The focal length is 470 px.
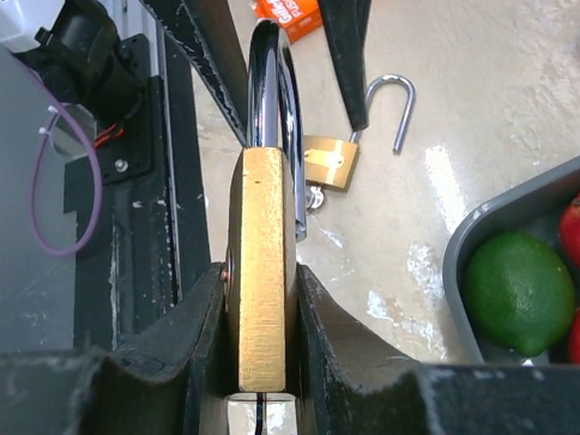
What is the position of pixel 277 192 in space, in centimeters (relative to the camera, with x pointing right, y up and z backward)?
(-0.3, 0.5, -10.0)

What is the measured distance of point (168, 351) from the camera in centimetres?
7.8

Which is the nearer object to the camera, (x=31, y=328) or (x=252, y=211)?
(x=252, y=211)

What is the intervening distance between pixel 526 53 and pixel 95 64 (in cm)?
39.4

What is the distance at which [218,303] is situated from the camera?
107 millimetres

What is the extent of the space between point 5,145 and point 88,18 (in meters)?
0.254

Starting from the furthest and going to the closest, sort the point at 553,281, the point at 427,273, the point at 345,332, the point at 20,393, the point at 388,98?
the point at 388,98
the point at 427,273
the point at 553,281
the point at 345,332
the point at 20,393

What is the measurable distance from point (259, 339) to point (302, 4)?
0.476 meters

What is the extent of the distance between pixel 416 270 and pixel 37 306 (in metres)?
0.378

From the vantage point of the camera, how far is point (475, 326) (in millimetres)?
317

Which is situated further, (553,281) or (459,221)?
(459,221)

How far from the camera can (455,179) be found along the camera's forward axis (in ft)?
1.325

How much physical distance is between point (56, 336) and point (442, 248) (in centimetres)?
37.3

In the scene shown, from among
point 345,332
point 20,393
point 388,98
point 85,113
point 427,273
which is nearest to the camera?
point 20,393

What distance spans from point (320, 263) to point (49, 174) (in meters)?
0.346

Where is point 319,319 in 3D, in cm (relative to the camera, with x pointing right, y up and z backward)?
(0.6, -2.1, -9.7)

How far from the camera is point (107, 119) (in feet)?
1.664

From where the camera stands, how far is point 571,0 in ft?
1.416

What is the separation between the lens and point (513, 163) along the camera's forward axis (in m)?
0.394

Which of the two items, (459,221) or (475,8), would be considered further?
(475,8)

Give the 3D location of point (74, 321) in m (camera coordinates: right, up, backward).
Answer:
(-0.213, -0.103, -0.456)

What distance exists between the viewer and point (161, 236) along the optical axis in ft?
1.535

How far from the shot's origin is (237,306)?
0.341ft
